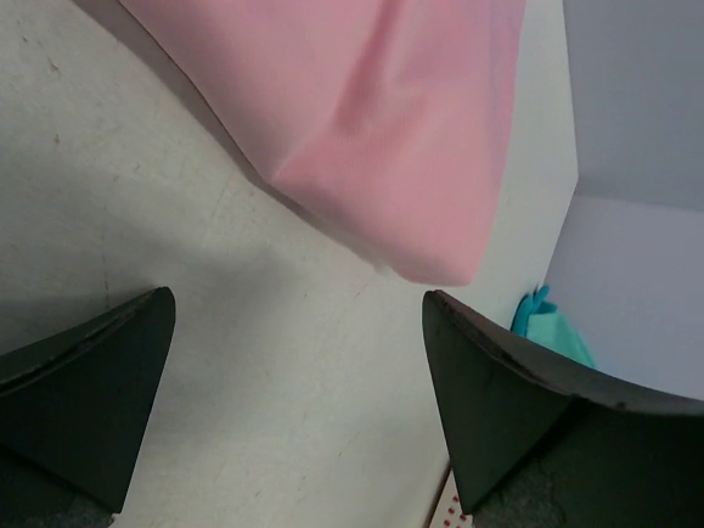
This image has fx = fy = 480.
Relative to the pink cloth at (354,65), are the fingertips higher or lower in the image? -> lower
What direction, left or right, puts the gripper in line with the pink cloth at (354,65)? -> right
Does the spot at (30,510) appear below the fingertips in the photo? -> yes
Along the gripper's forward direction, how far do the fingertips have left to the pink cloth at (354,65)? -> approximately 58 millimetres
